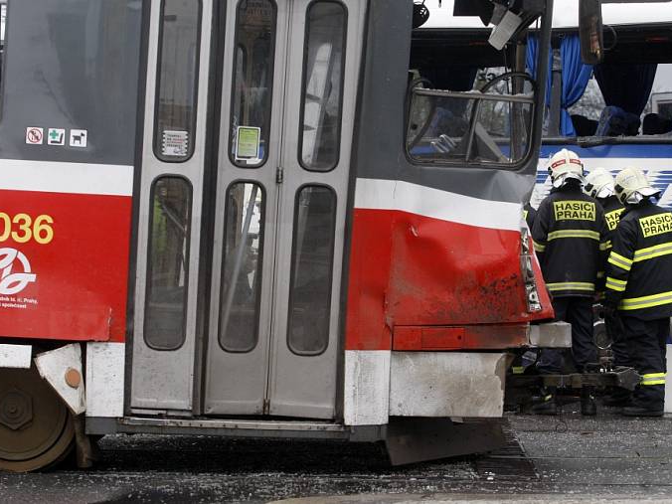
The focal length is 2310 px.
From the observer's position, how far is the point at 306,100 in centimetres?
1216

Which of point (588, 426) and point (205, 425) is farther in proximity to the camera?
point (588, 426)

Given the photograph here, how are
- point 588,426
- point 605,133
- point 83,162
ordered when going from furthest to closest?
point 605,133 → point 588,426 → point 83,162

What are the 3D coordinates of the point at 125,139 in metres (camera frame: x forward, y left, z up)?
(12.04, 1.10, 0.59)

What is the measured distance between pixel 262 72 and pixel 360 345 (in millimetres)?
1536

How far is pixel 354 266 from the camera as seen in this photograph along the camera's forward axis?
12187mm

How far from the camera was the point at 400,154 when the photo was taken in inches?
483

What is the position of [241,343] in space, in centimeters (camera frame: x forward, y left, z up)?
(1225, 50, -49)

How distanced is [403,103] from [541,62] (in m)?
0.90

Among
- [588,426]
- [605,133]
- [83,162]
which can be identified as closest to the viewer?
[83,162]

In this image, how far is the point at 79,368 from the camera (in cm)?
1225

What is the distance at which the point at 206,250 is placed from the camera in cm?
1211

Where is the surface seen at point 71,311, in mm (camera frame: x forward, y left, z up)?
(12129, 1391, -313)

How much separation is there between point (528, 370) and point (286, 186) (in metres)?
3.79

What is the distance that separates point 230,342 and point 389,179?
3.96 feet

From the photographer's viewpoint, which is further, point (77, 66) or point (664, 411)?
point (664, 411)

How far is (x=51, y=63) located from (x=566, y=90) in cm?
939

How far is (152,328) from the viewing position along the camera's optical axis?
12.2 meters

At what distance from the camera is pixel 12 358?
12.0 meters

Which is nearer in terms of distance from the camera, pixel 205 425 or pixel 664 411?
pixel 205 425

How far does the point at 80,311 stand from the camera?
12.1m

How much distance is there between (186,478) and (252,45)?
104 inches

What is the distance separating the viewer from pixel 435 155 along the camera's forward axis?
12.5 meters
